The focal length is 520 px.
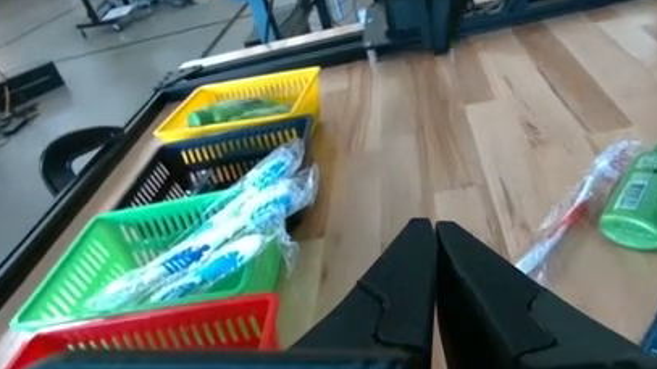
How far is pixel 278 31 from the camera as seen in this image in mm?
1906

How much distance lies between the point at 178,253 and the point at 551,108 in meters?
0.349

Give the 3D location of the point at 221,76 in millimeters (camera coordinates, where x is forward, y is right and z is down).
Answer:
(772, -152, -157)

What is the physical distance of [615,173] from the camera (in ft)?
1.168

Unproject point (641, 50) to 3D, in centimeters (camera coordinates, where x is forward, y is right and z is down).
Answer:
(52.0, 33.5, -14.3)

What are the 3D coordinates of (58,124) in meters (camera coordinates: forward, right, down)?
(3.803, -1.845, -0.417)

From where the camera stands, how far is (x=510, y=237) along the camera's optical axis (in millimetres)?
349

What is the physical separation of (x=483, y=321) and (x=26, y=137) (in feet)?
13.969

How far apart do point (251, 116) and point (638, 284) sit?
0.372 meters

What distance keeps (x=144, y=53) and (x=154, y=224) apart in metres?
4.641

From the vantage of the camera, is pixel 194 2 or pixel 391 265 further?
pixel 194 2

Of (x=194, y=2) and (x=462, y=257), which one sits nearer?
(x=462, y=257)

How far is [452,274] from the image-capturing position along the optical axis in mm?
84

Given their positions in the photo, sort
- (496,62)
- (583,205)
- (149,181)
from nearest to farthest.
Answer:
(583,205), (149,181), (496,62)

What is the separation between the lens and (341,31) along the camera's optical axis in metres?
0.844

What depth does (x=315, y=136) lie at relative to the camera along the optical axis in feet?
1.867

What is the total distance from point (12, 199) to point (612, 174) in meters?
3.183

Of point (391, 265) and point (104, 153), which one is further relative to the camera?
point (104, 153)

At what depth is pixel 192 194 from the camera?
1.647 feet

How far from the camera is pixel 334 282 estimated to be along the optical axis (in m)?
0.366

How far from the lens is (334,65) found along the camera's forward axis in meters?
0.735

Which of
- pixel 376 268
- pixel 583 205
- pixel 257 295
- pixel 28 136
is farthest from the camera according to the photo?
pixel 28 136

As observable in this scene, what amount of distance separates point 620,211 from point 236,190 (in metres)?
0.254
